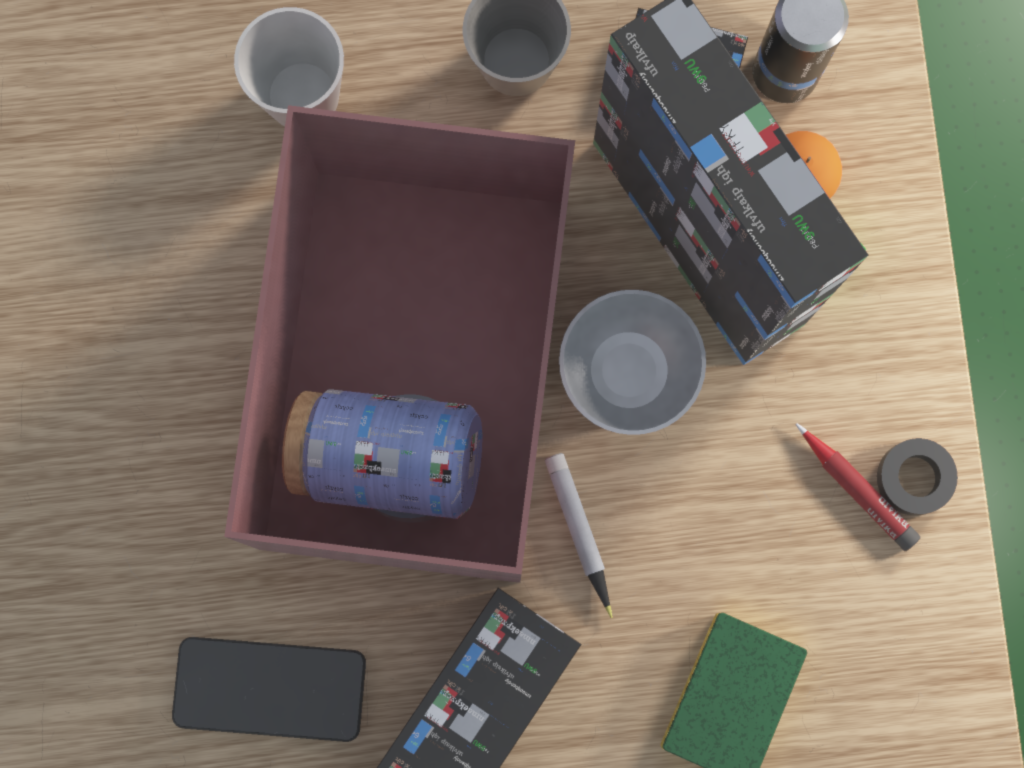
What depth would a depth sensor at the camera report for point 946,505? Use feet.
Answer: 4.6
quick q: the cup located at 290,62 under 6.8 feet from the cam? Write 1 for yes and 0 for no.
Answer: 1
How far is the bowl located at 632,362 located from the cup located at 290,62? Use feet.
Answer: 1.2
